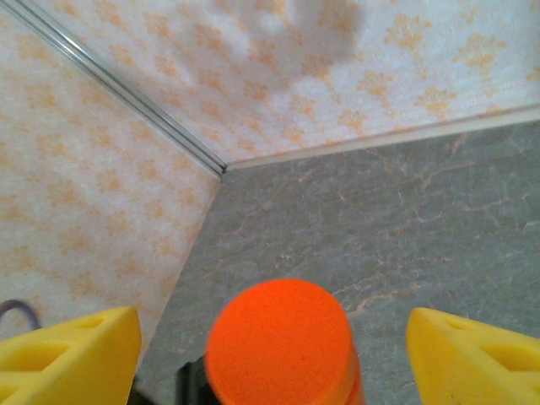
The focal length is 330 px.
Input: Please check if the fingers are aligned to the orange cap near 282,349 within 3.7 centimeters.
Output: yes
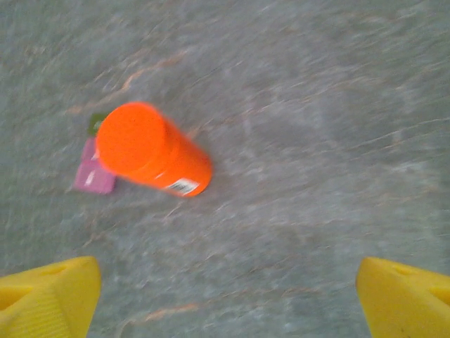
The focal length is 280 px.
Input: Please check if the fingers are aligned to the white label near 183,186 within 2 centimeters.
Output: no
